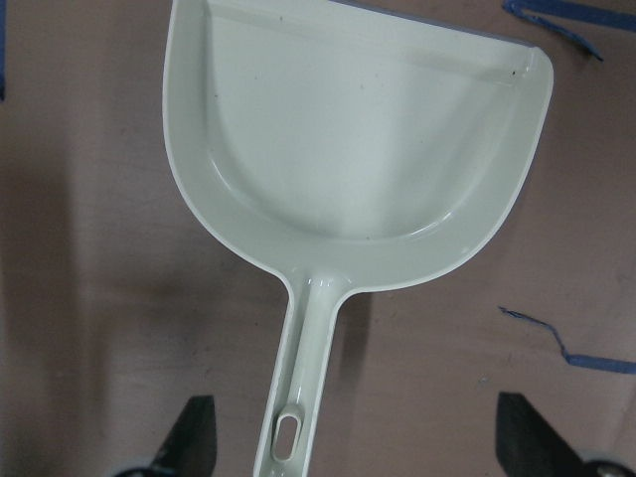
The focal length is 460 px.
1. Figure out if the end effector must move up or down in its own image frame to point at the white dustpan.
up
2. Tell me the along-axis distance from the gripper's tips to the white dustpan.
~6.6 inches
